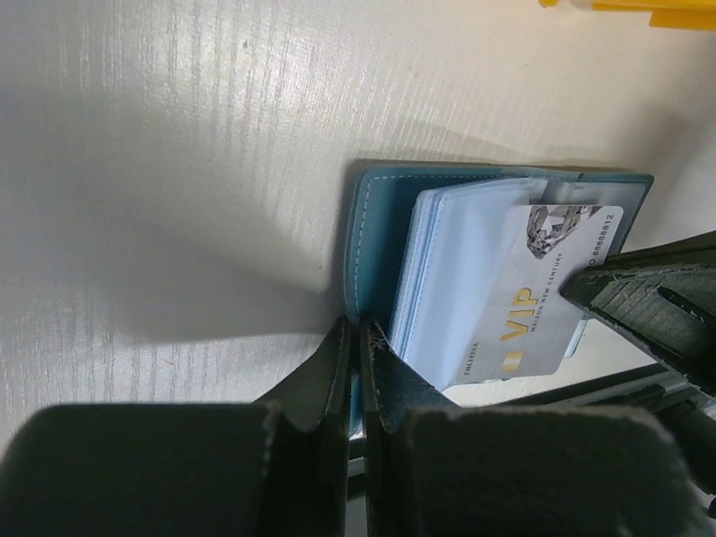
Query: For this image, is the surface at x=677, y=285 less than 0.3 m away from the camera? True or false?
Result: true
Query: camera to the surface at x=75, y=133 longer than camera to the surface at x=304, y=192? True or false?
Result: false
Query: Depth check: which is nearer the camera, the surface at x=90, y=460 or the surface at x=138, y=203?
Result: the surface at x=90, y=460
